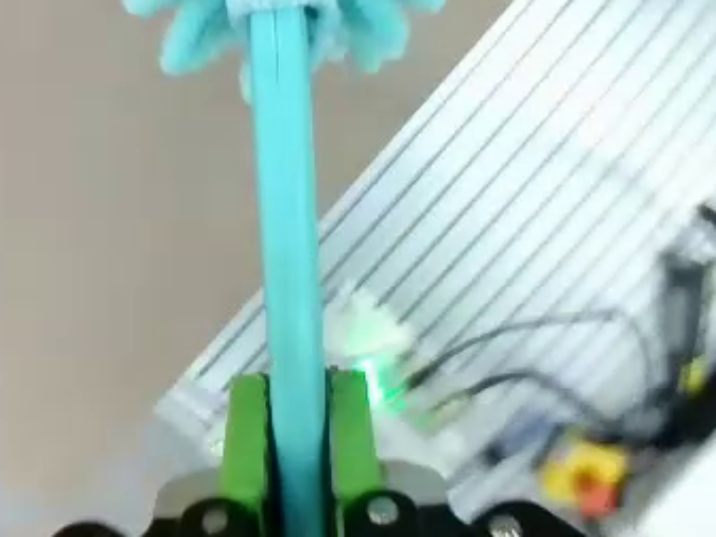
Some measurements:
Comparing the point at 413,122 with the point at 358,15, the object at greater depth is the point at 413,122.
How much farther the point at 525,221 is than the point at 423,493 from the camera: 26.0 inches.
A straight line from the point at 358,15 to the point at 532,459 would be 31.3 inches long.
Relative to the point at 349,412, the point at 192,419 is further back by 26.4 inches.
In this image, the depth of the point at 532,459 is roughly 33.7 inches.
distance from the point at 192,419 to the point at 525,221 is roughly 15.9 inches
